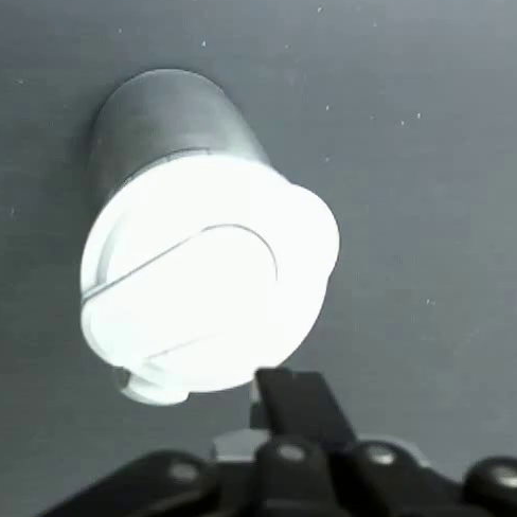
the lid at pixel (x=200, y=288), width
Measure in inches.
3.4 inches, roughly.

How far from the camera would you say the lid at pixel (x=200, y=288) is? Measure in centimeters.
I'd say 26.6 centimeters.

